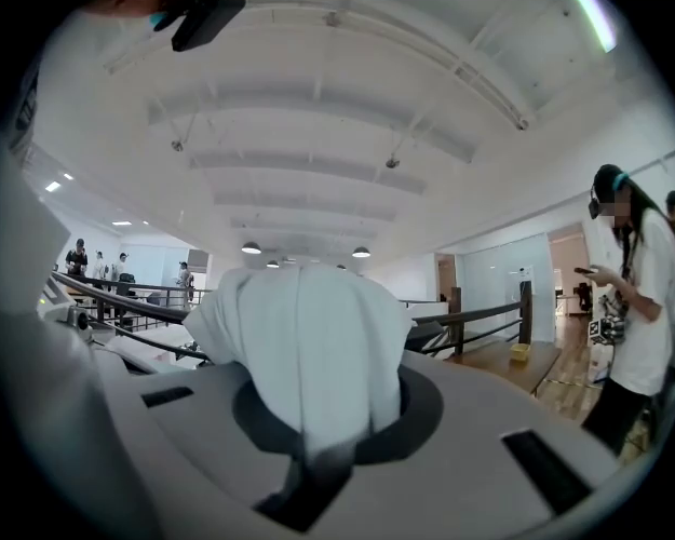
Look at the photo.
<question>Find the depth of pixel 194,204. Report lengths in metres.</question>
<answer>~3.223 metres</answer>
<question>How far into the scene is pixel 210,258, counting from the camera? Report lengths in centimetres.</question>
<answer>~488.5 centimetres</answer>
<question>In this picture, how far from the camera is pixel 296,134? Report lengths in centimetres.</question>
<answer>~227.1 centimetres</answer>
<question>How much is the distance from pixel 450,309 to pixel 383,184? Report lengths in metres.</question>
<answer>~3.132 metres</answer>
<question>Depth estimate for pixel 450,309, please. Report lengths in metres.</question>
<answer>~2.969 metres</answer>
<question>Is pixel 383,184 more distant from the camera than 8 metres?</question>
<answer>no</answer>
